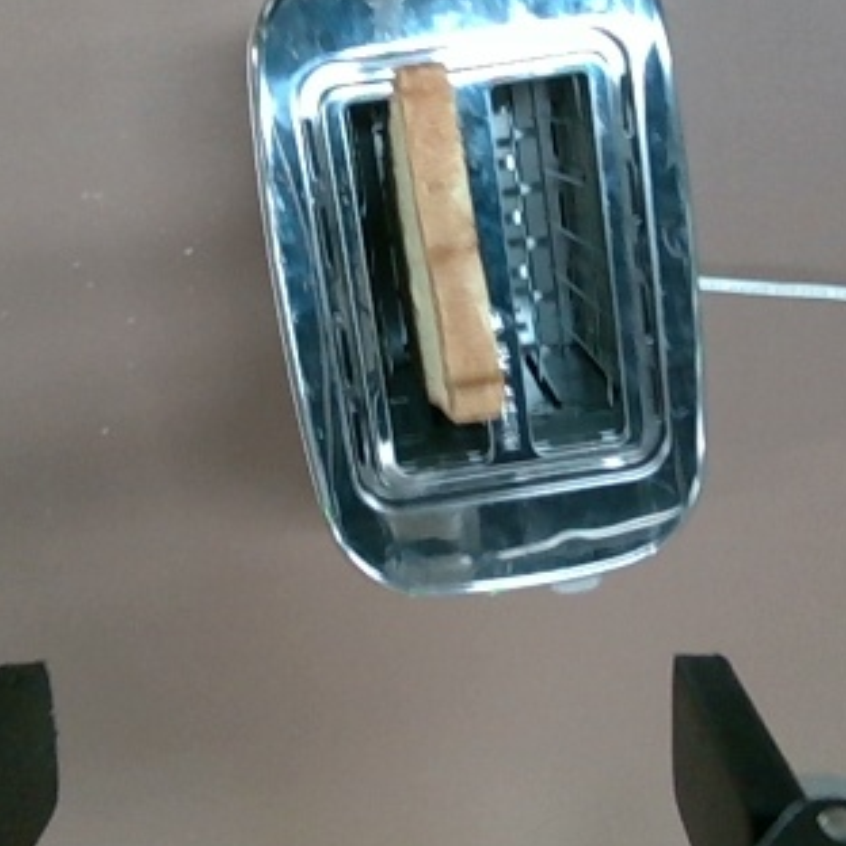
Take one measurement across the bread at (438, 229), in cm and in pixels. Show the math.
Actual size: about 11.8 cm
Endpoints: (408, 65), (475, 425)
Size in the image = sqrt((475 - 408)^2 + (425 - 65)^2) = 366 px
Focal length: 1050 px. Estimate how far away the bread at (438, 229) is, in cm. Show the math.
Depth = focal length * actual size / size in the image = 1050 * 11.8 / 366 = 33.9 cm
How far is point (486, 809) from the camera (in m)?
0.626
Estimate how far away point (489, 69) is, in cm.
36.2
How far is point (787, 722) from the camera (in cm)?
62.5
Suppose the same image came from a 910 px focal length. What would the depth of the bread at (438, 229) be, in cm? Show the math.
Depth = focal length * actual size / size in the image = 910 * 11.8 / 366 = 29.3 cm
